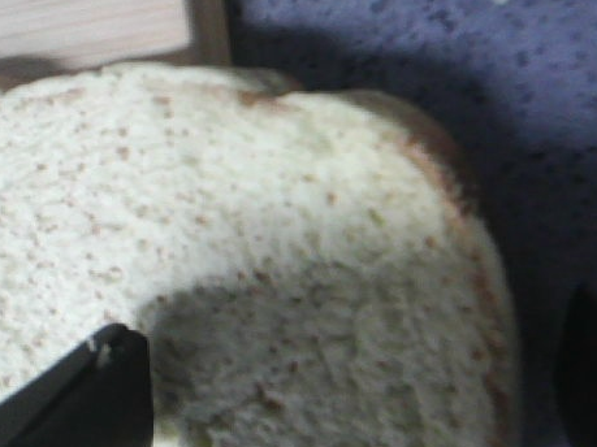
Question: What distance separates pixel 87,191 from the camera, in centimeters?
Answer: It's roughly 13.4 centimeters from the lens.

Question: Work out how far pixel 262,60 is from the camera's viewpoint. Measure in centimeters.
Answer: Depth: 14.6 centimeters.

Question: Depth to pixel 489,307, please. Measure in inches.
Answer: I'd say 4.1 inches.

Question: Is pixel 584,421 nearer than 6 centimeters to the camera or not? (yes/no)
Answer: no

